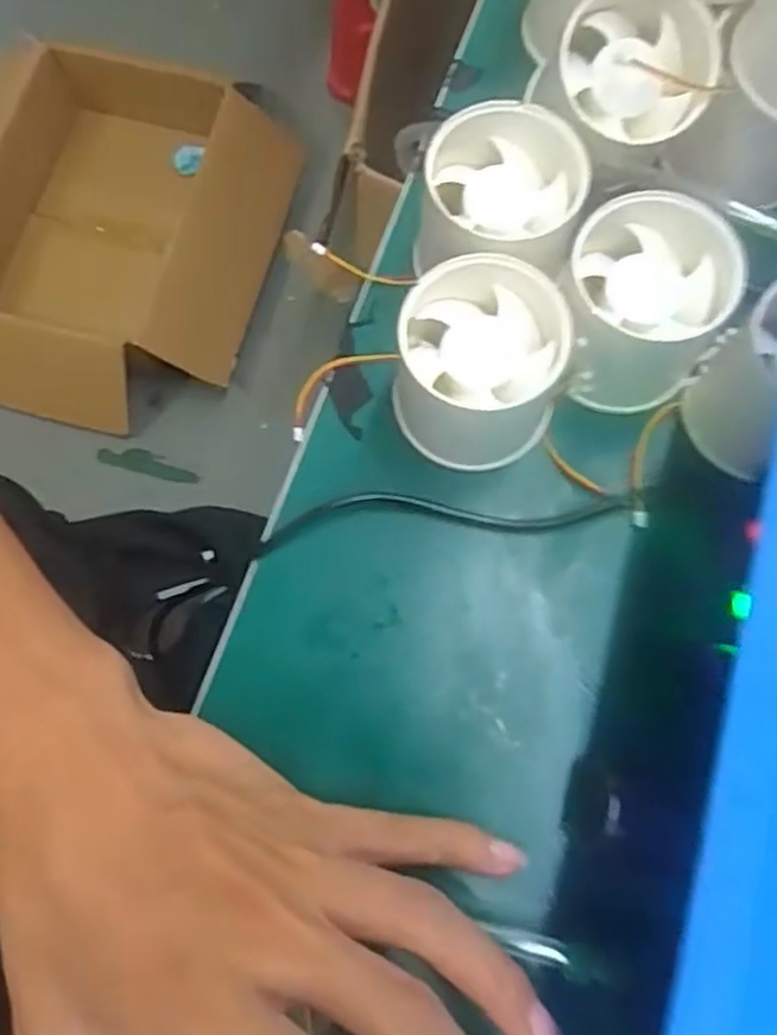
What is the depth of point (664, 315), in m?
0.234
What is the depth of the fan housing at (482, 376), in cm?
25.5
